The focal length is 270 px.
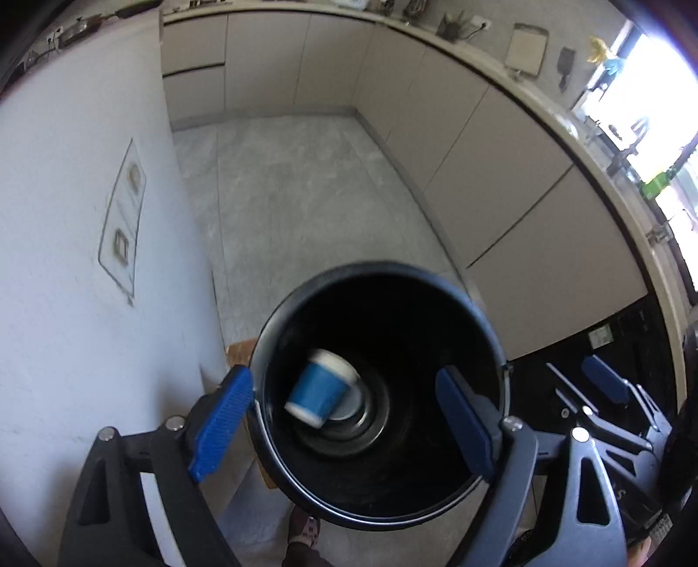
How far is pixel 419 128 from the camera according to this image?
3.488 feet

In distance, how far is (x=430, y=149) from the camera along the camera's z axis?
3.462 ft

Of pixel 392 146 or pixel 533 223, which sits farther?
pixel 392 146

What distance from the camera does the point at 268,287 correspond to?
941 mm

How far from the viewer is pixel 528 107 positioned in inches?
20.90

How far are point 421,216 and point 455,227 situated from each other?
0.800 ft

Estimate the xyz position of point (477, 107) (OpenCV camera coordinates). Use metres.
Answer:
(0.525, -0.729, 0.722)

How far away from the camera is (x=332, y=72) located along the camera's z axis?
119.9cm

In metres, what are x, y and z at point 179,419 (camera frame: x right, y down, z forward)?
(-0.053, 0.041, 0.070)

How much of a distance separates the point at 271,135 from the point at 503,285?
1.434m

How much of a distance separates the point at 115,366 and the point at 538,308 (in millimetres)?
1077

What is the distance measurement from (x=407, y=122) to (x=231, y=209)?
3.182ft

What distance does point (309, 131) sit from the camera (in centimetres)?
139.2

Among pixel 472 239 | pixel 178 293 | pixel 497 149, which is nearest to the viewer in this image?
pixel 178 293

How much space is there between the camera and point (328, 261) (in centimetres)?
104.0

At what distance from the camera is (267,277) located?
957 millimetres

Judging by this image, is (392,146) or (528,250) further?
(392,146)

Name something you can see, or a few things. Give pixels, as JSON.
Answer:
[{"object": "shoe", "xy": [305, 530]}, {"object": "black round trash bin", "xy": [475, 314]}, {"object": "white island side panel", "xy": [87, 244]}]
